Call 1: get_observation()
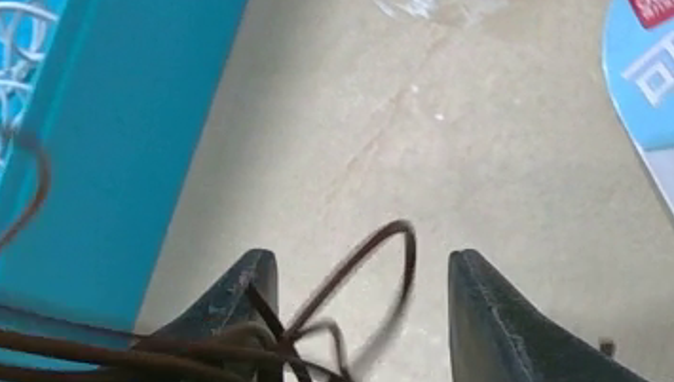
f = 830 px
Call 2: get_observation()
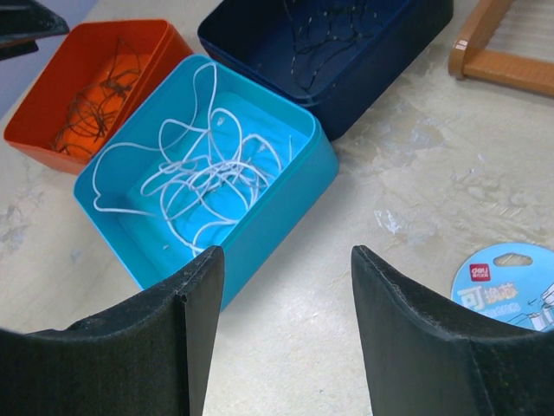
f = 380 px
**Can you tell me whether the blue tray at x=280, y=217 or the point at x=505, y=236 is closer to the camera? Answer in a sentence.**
Between the blue tray at x=280, y=217 and the point at x=505, y=236, the one more in the foreground is the point at x=505, y=236.

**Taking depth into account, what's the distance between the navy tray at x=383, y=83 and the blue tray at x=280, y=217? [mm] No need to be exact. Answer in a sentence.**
The vector from the navy tray at x=383, y=83 to the blue tray at x=280, y=217 has a length of 151 mm.

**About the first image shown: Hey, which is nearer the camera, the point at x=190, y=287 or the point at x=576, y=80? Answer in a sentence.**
When the point at x=190, y=287 and the point at x=576, y=80 are compared by distance to the camera, the closer is the point at x=576, y=80.

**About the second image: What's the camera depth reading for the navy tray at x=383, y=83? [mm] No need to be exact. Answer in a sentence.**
The camera depth at the navy tray at x=383, y=83 is 328 mm.

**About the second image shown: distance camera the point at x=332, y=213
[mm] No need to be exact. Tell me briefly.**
The depth of the point at x=332, y=213 is 308 mm.

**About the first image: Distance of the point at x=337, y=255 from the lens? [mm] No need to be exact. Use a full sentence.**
The distance between the camera and the point at x=337, y=255 comes out to 227 mm.

